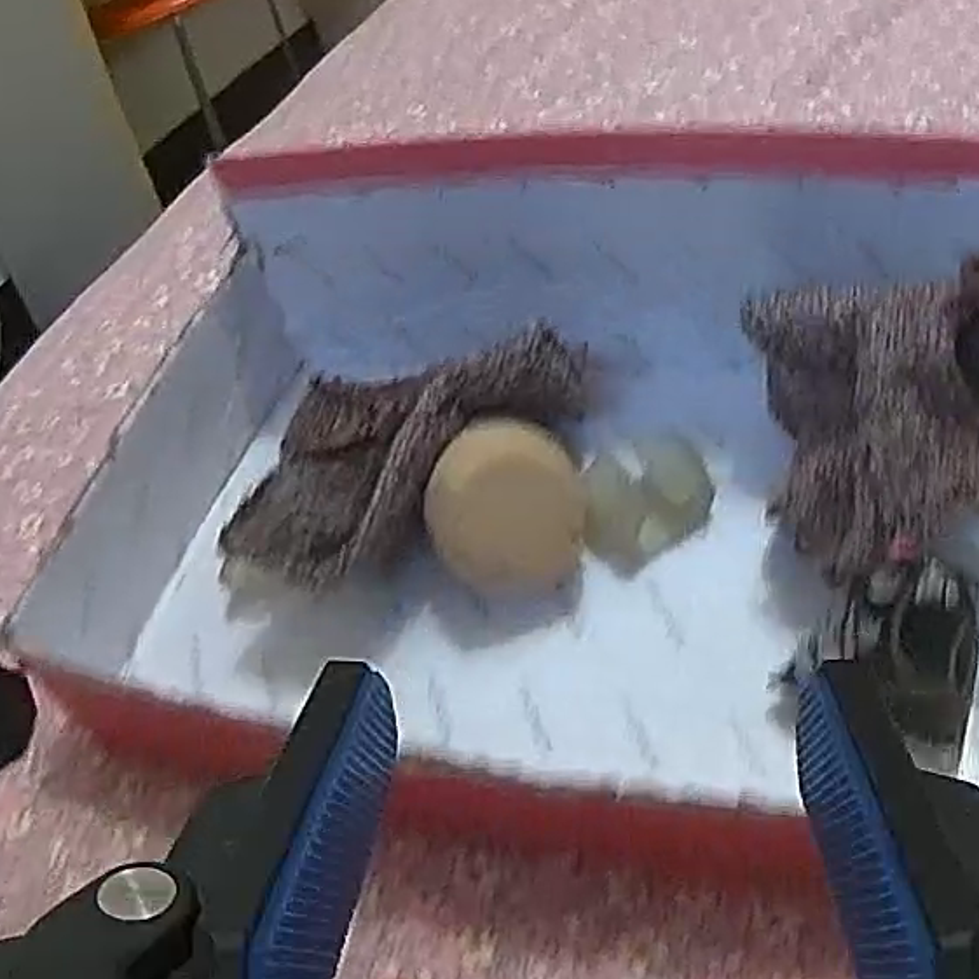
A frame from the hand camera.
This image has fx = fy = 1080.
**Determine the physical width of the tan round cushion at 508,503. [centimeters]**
4 centimeters

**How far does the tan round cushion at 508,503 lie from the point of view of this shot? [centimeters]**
27 centimeters

